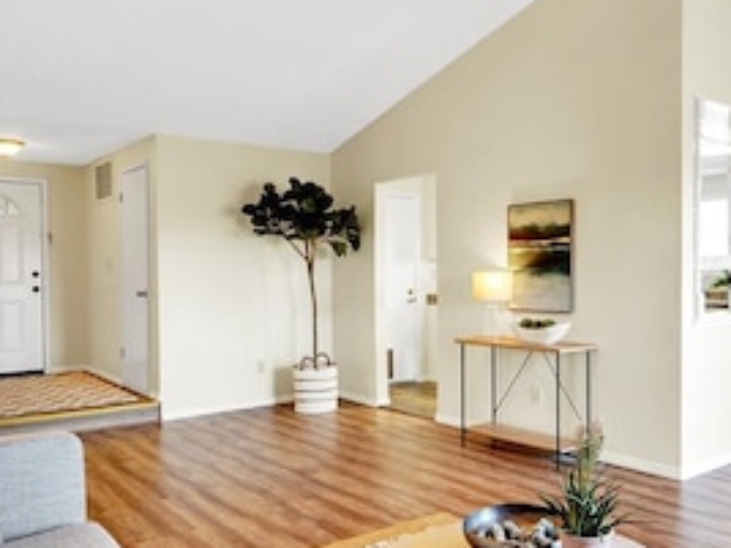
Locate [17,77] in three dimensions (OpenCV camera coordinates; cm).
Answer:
(-213, -125, 529)

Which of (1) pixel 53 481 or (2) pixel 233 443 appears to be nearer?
(1) pixel 53 481

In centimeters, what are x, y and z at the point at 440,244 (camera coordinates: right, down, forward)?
(62, -23, 561)

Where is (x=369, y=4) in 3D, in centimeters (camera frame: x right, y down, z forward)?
(7, -169, 471)

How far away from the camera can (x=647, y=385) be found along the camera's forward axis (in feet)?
13.0

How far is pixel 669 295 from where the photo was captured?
12.6 ft

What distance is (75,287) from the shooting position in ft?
28.7

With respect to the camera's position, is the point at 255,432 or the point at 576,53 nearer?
the point at 576,53

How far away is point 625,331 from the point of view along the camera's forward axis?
411 cm

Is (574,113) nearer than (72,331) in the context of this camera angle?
Yes

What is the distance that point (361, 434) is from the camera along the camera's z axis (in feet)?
17.5

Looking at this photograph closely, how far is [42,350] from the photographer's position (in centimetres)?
866

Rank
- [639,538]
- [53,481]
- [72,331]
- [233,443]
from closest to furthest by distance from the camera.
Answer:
[53,481], [639,538], [233,443], [72,331]

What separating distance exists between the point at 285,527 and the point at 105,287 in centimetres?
514

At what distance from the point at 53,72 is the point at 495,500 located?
12.7 ft

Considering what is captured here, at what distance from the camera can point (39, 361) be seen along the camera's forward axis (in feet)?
28.4

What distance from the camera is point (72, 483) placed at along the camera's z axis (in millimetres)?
2429

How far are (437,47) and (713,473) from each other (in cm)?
340

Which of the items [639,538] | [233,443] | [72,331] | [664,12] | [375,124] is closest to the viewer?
[639,538]

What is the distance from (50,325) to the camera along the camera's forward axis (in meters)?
8.68

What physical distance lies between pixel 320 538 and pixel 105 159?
18.4ft

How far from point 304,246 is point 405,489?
323cm

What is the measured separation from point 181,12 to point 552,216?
252 cm
